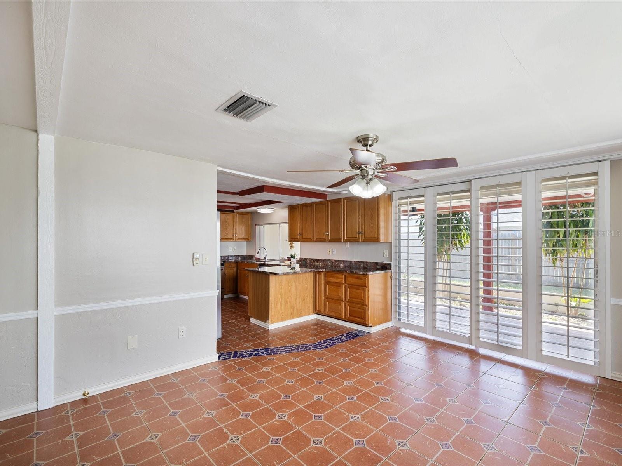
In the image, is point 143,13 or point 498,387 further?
point 498,387

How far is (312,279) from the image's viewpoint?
5.54 metres

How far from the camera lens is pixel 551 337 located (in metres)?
3.42

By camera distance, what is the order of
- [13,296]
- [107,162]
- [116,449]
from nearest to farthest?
[116,449]
[13,296]
[107,162]

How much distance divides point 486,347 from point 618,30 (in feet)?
11.8

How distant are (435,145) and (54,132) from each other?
11.2 feet

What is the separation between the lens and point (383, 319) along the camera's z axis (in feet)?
16.1

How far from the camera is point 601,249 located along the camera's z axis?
3.13 m

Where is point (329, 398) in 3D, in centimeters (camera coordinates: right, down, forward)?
(16, 150, 272)

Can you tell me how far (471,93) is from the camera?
1924 mm

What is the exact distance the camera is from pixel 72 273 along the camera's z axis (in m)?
2.71

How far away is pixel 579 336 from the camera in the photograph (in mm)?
3203

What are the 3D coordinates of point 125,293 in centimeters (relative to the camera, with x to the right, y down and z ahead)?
(-184, 60, 298)

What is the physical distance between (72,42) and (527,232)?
4329mm

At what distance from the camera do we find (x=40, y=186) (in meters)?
2.53

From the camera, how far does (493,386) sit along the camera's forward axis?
2.99 meters

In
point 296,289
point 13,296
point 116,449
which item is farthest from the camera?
point 296,289

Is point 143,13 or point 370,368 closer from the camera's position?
point 143,13

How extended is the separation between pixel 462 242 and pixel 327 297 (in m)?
2.42

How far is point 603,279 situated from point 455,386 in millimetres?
1924

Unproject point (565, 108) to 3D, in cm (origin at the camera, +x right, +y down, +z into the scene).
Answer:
(181, -88, 213)

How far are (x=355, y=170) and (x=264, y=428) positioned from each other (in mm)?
2287

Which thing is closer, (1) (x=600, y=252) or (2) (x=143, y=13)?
(2) (x=143, y=13)
